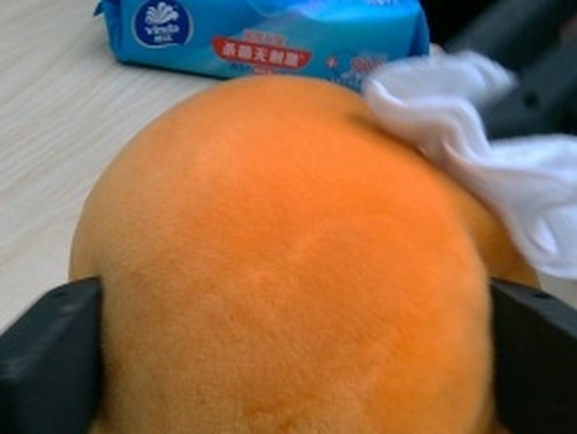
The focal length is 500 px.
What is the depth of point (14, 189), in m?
0.23
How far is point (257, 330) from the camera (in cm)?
7.3
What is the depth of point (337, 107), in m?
0.09
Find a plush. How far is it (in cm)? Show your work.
Position in the image: (291, 255)
Opposite edges: (105, 310), (489, 310)
Apparent span = 489 - 105 = 384 px
Real span ~ 6.4 cm
Depth = focal length * real span / apparent span = 500 * 6.4 / 384 = 8.3 cm
